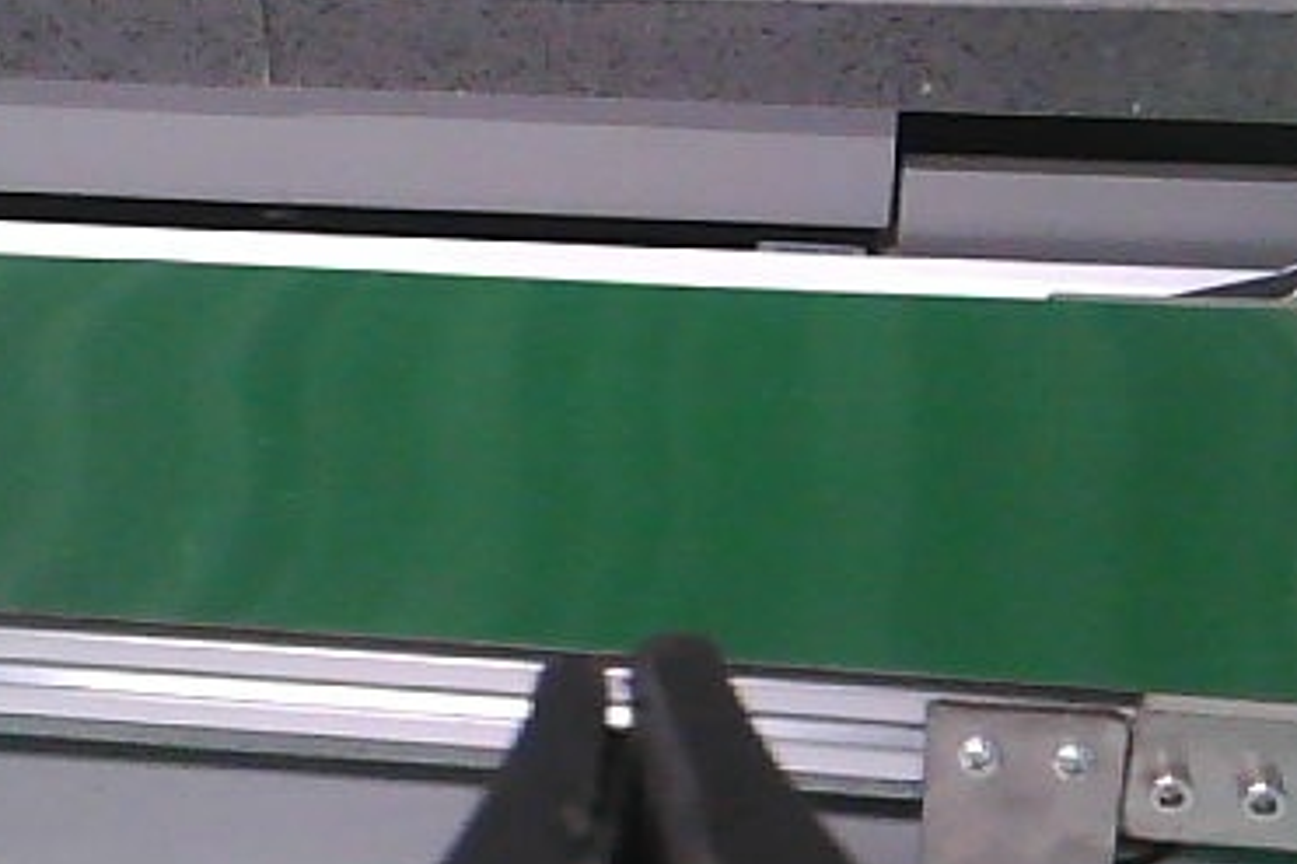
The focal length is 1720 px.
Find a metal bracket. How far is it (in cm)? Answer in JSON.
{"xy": [1022, 778], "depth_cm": 29.9}
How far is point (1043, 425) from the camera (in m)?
0.377
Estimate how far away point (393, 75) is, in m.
0.603
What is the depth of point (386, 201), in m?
0.642
